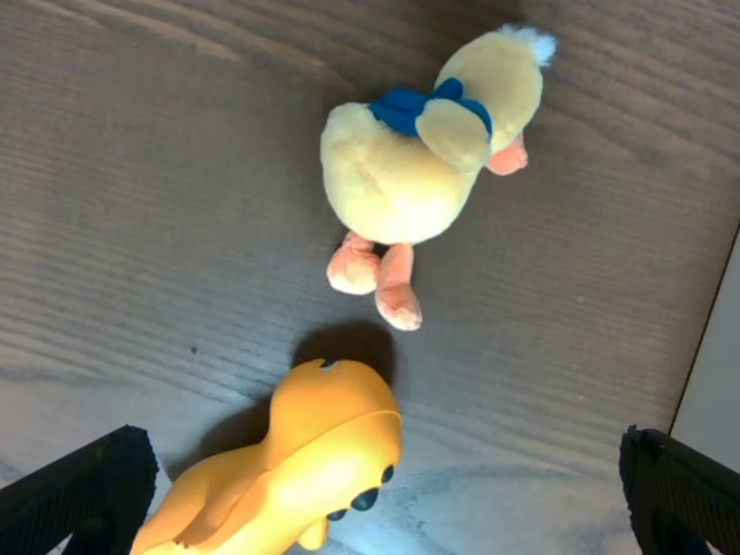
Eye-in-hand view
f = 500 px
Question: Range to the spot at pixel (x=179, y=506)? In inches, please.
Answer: The depth is 8.6 inches.

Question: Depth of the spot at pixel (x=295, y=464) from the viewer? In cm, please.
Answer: About 21.0 centimetres from the camera.

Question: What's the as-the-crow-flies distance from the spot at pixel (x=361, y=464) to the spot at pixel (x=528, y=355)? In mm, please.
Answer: Somewhere around 119 millimetres.

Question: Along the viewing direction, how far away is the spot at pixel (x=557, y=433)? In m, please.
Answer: It's 0.279 metres away.

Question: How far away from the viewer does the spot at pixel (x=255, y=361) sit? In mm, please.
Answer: Around 271 millimetres.

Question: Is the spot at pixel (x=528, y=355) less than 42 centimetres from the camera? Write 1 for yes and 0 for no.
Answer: 1

